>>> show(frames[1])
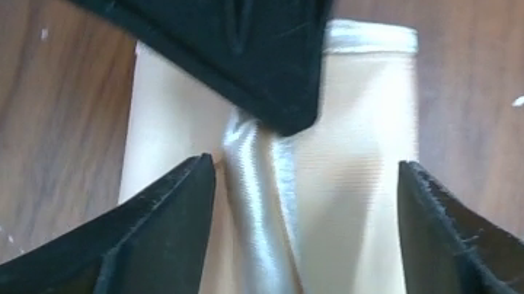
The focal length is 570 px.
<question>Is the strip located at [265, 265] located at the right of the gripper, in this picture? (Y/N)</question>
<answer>N</answer>
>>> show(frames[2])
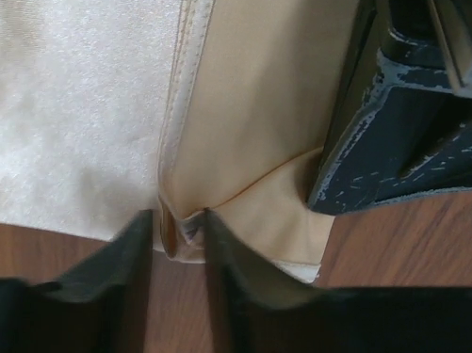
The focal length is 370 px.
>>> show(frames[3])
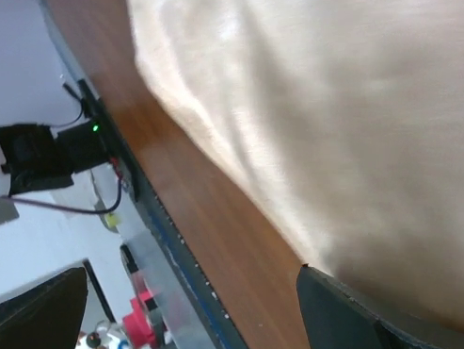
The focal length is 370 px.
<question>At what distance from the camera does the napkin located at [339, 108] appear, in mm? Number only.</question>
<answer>117</answer>
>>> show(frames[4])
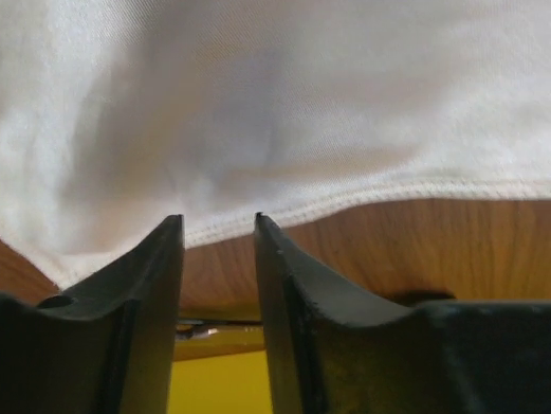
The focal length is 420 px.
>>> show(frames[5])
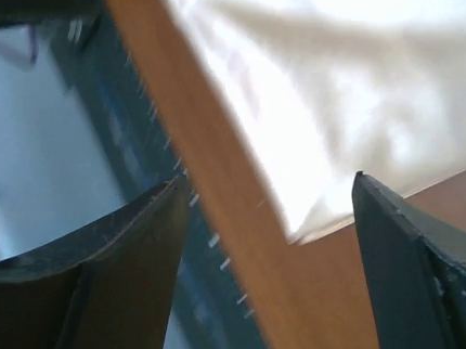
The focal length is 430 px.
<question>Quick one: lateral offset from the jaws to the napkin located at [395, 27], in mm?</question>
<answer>74 to the right</answer>
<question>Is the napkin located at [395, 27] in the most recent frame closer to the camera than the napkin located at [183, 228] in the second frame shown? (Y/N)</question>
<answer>N</answer>
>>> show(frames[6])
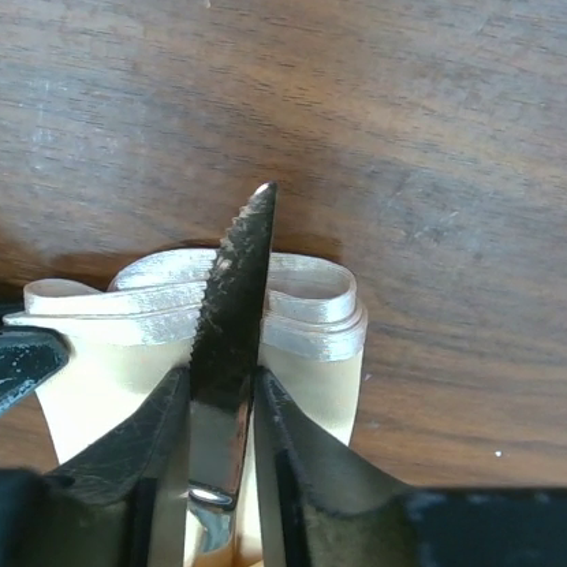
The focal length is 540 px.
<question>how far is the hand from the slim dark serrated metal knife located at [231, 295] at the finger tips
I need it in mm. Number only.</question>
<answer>31</answer>
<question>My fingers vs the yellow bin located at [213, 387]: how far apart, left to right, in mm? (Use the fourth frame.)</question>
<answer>4 to the left</answer>
